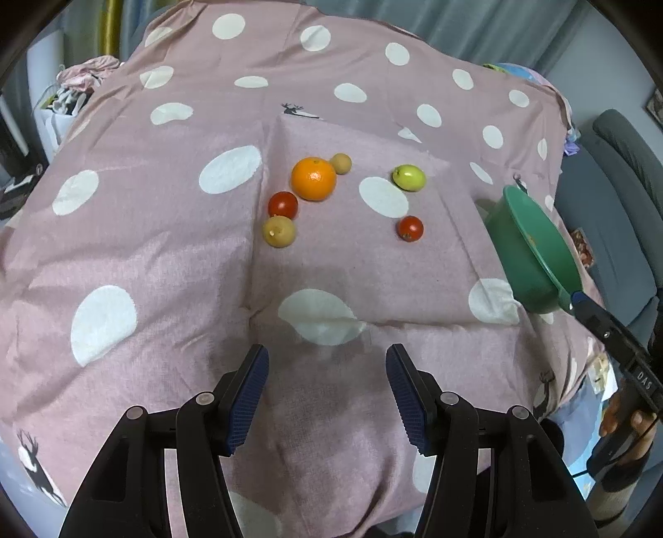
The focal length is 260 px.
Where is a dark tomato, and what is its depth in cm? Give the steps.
Pixel: (284, 202)
Edge pixels: (268, 202), (297, 206)
Size in the image = √((297 − 268)² + (206 − 202)²) = 29 px
Real size ≈ 2.6 cm
Distance from the camera = focal length × real size / size in the image = 260 × 2.6 / 29 = 23.3 cm
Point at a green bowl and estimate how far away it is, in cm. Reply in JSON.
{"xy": [537, 260], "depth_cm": 21.8}
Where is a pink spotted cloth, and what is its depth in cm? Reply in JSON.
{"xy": [143, 279], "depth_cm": 16.1}
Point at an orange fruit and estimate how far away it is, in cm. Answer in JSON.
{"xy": [314, 176], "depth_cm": 22.9}
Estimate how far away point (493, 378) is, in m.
0.197
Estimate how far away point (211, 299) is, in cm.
16.3
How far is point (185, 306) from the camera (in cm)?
15.9
